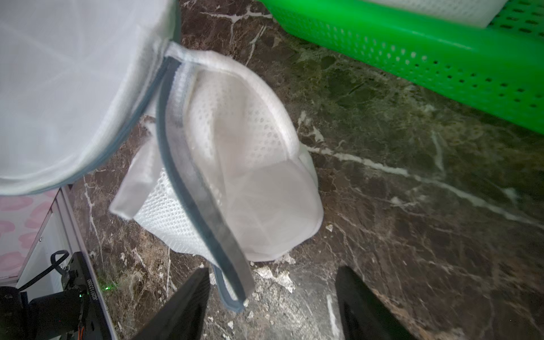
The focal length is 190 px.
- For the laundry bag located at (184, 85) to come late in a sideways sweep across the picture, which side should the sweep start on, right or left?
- Right
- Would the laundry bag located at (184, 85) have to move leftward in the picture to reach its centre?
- No
